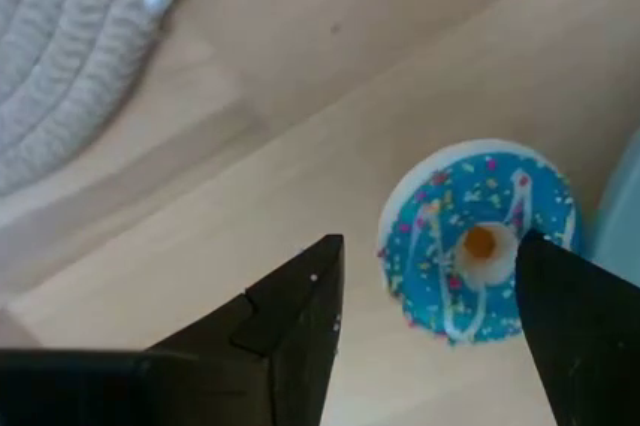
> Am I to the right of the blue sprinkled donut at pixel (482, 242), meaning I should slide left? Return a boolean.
false
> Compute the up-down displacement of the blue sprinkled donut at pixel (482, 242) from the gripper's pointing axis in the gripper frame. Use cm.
0.5 cm up
